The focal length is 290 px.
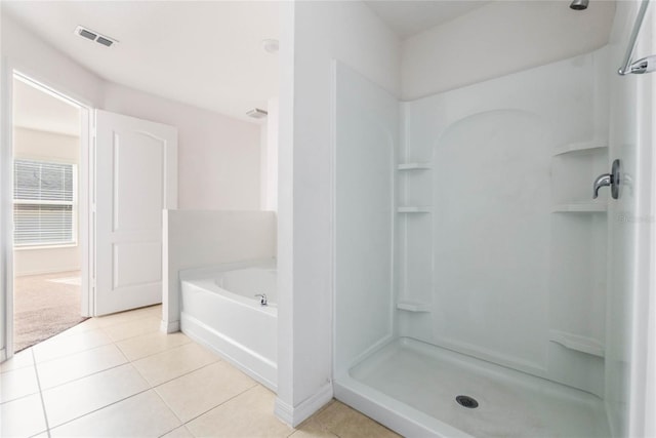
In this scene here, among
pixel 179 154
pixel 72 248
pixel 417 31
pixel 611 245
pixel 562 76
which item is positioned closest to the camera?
pixel 611 245

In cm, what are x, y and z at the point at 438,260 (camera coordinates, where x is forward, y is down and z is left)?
(209, 30, -80)

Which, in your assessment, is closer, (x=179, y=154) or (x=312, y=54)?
(x=312, y=54)

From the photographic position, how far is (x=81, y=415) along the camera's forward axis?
1.45 metres

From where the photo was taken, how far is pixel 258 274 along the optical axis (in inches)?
113

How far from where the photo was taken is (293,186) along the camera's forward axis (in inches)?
55.6

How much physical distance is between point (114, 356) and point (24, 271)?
438 centimetres

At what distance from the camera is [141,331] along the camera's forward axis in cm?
252

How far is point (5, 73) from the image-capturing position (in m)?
1.98

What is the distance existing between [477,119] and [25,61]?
130 inches

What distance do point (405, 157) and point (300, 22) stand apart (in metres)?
1.18

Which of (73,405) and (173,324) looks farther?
(173,324)

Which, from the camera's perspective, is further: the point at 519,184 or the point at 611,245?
the point at 519,184

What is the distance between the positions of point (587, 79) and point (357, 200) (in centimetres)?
137

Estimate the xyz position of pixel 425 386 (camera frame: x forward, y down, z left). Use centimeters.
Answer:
(169, 98, -58)

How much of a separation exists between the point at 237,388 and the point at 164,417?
0.39m

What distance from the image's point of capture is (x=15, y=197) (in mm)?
4848

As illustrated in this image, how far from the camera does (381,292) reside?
2.02 meters

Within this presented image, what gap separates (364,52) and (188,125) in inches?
109

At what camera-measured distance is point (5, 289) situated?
2.02 metres

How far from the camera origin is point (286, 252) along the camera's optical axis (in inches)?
56.5

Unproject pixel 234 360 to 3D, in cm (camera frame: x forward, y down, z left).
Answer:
(196, 97, 64)

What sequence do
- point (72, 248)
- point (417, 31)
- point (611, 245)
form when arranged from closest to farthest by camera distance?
1. point (611, 245)
2. point (417, 31)
3. point (72, 248)
